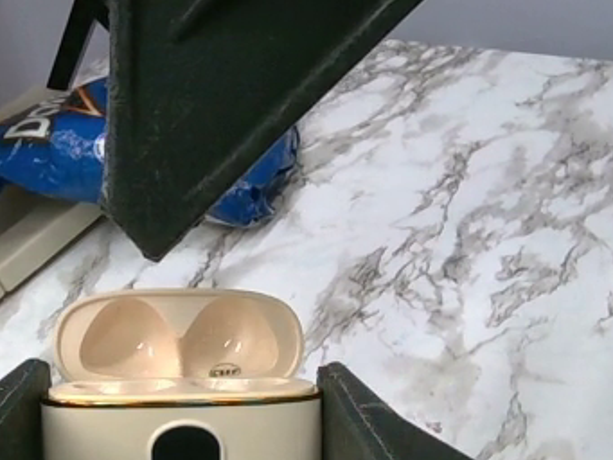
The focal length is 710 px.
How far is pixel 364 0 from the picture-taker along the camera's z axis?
0.114m

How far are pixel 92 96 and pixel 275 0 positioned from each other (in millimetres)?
481

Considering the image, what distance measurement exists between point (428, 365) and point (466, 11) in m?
0.457

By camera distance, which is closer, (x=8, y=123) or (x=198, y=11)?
(x=198, y=11)

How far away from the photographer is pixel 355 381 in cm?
13.1

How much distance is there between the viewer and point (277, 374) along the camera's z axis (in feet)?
0.443

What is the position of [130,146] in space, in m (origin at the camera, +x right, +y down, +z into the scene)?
(-0.029, -0.014, 0.114)

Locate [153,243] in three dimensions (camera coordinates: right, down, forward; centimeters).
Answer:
(-2.6, 0.2, 11.8)

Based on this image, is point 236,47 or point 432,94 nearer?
point 236,47

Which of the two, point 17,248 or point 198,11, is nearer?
point 198,11

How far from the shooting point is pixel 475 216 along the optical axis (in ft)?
1.678

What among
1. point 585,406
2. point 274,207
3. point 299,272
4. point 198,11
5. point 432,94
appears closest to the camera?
point 198,11

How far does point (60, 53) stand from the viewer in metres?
0.709

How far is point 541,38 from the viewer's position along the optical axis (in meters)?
0.721

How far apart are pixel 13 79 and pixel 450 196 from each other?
505 millimetres

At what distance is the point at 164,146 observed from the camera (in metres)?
0.115

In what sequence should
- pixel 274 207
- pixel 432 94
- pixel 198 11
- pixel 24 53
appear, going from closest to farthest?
pixel 198 11
pixel 274 207
pixel 432 94
pixel 24 53

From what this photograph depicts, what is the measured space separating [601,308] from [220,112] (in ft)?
1.209

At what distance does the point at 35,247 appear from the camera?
525 millimetres

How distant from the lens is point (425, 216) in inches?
20.46

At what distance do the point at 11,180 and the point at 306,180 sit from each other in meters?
0.229

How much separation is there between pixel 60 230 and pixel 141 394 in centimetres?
45.4

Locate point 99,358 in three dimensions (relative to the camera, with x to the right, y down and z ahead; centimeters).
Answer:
(-4.0, 2.5, 13.3)
